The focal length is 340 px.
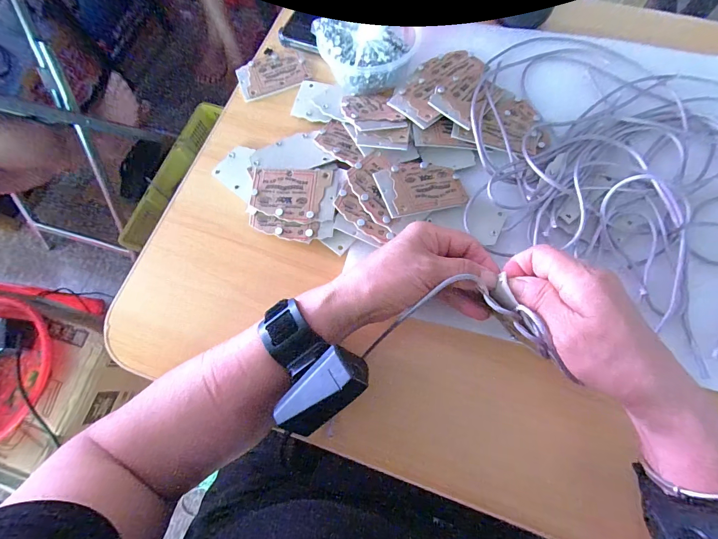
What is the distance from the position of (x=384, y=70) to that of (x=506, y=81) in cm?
13.7

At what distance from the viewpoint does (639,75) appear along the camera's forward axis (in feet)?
1.213

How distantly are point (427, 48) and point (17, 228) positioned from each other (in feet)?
4.355

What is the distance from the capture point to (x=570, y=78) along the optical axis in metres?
0.376

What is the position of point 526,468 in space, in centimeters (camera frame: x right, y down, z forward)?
(14.1, 16.8, 28.7)

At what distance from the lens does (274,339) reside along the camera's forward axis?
24.6 centimetres

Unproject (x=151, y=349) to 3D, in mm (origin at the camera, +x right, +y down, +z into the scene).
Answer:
(-198, 77, 324)

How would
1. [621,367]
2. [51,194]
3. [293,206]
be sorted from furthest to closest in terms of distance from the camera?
[51,194]
[293,206]
[621,367]

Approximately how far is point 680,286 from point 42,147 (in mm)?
1391

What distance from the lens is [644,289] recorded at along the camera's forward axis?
0.293 m

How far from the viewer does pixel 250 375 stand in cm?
25.0

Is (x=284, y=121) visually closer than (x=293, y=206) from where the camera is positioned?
No

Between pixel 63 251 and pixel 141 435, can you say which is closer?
pixel 141 435

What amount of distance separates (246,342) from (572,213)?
30.9cm

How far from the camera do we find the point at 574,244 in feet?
0.999

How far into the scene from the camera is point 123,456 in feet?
0.756

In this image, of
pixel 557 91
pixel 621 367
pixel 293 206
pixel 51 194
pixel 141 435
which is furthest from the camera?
pixel 51 194

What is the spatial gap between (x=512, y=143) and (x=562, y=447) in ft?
0.912

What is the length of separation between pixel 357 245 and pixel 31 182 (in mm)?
1169

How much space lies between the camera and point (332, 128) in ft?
1.212

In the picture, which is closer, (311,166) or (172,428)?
(172,428)

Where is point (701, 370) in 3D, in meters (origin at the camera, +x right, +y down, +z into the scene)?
(0.279, 0.082, 0.277)

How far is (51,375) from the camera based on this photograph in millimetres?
538
